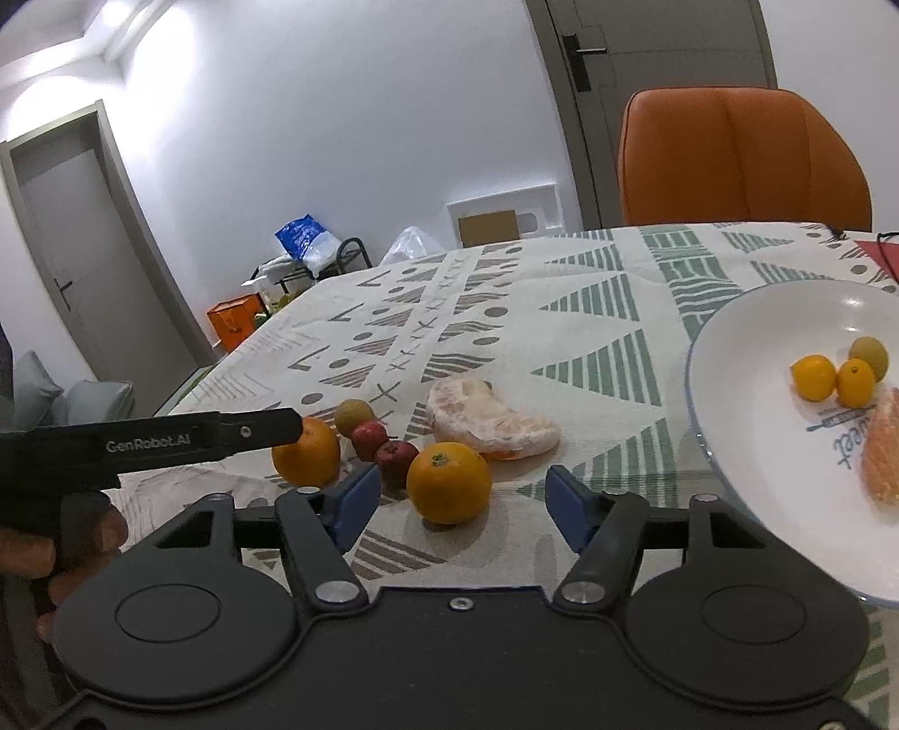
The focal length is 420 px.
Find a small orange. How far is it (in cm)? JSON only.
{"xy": [310, 462], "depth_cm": 21.6}
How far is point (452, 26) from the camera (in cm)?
117.5
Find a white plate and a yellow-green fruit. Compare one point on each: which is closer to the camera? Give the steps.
White plate: pixel (785, 452), depth ~ 14.7 cm
Yellow-green fruit: pixel (354, 411), depth ~ 24.3 cm
Comparison: 14.7 < 24.3
Closer to the camera: white plate
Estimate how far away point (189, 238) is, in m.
2.14
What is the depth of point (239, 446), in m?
0.16
